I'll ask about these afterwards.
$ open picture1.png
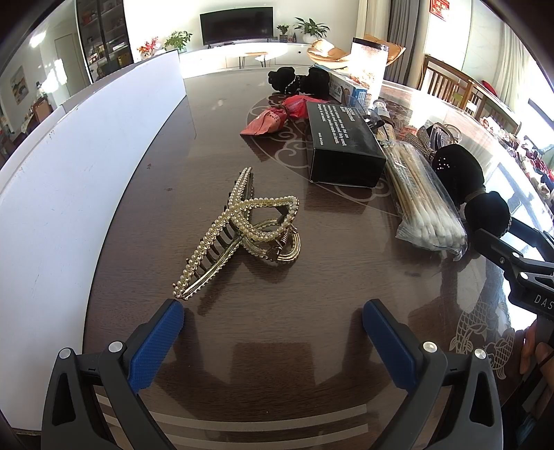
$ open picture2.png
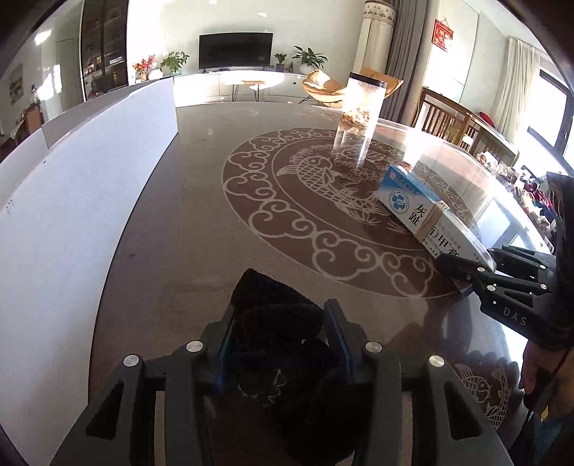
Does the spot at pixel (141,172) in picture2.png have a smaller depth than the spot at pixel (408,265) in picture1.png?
No
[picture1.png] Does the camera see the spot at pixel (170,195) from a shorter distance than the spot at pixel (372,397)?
No
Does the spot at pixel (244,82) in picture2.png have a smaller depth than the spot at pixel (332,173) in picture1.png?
No
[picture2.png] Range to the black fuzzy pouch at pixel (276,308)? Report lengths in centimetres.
9.3
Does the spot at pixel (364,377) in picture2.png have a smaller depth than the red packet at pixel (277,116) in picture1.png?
Yes
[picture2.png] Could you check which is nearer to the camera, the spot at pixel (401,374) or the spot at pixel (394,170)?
spot at pixel (401,374)
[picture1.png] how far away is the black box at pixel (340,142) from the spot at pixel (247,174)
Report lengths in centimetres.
7.3
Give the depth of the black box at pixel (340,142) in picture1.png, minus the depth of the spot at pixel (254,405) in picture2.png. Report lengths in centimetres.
4.4
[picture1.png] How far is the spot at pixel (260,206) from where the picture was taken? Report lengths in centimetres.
12.0
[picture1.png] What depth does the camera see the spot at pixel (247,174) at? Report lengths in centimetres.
15.0
